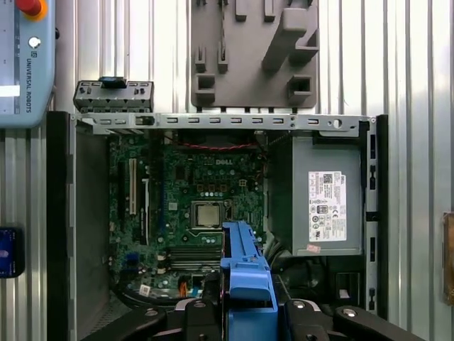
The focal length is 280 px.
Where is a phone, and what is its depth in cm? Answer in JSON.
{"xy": [11, 236], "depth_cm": 43.5}
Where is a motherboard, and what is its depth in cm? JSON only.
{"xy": [174, 193], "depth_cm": 44.3}
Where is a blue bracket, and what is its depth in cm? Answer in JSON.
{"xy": [246, 268], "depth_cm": 14.1}
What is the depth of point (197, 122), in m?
0.289
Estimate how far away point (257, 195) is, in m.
0.449
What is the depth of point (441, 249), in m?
0.481
